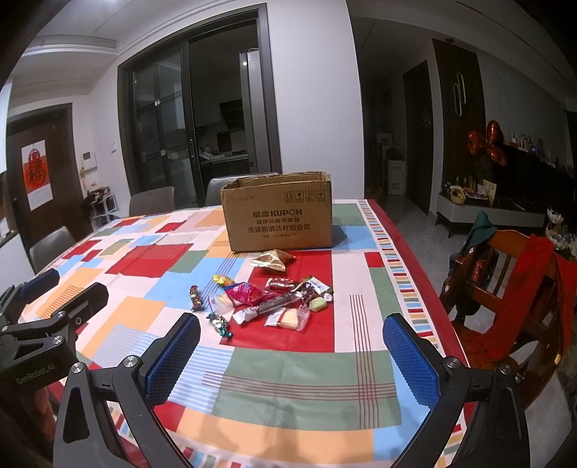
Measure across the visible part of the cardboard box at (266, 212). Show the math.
Real size ≈ 23.1 cm
Endpoints: (224, 215), (332, 208)
Apparent size = sqrt((332 - 224)^2 + (215 - 208)^2) = 108 px
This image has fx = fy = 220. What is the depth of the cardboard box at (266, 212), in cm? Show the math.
Distance from the camera = focal length * real size / apparent size = 220 * 23.1 / 108 = 47.1 cm
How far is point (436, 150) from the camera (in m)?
2.07
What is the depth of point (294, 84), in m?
1.23
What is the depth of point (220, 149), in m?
3.78
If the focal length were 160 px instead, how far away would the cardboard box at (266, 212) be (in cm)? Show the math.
Distance from the camera = focal length * real size / apparent size = 160 * 23.1 / 108 = 34.2 cm
